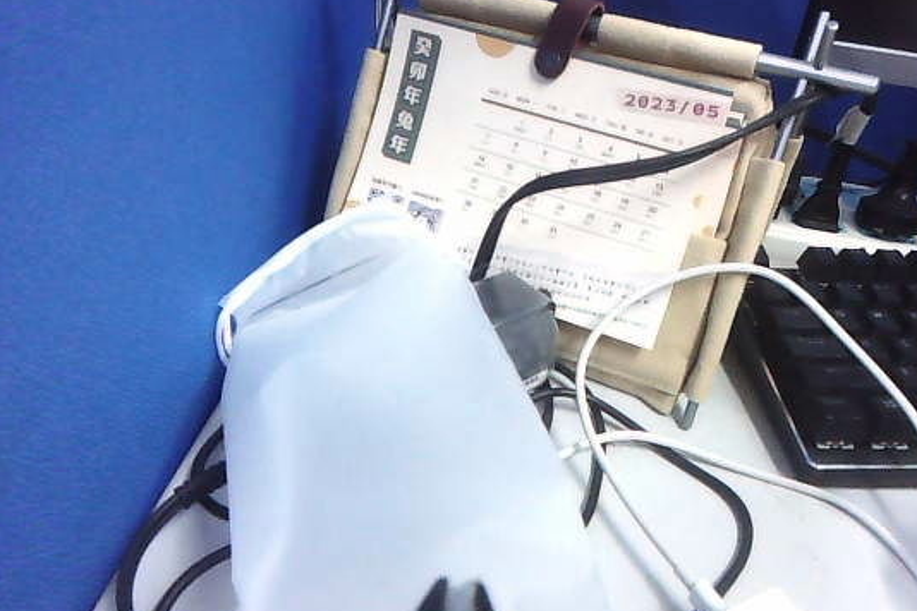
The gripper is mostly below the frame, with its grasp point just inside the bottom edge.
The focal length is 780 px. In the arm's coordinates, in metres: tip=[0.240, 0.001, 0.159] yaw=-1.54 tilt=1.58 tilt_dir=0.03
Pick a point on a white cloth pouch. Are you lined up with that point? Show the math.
White cloth pouch: pixel (385, 453)
Going straight down, the gripper lands: below the picture
Error right in the picture ≈ -0.028 m
Error up in the picture ≈ 0.114 m
Picture right, in the arm's axes = (cos(yaw), sin(yaw)) = (cos(-1.54), sin(-1.54)) = (0.031, -1.000)
Picture up, in the arm's axes = (-sin(yaw), cos(yaw)) = (1.000, 0.031)
Move = error right · picture right + error up · picture up = -0.028 · (0.031, -1.000) + 0.114 · (1.000, 0.031) = (0.113, 0.032) m
Target = tip + move = (0.240, 0.001) + (0.113, 0.032) = (0.353, 0.033) m
Length of the move = √(0.113² + 0.032²) = 0.117 m
Lined up (within 0.02 m)? 0.117 ≥ 0.02, so no
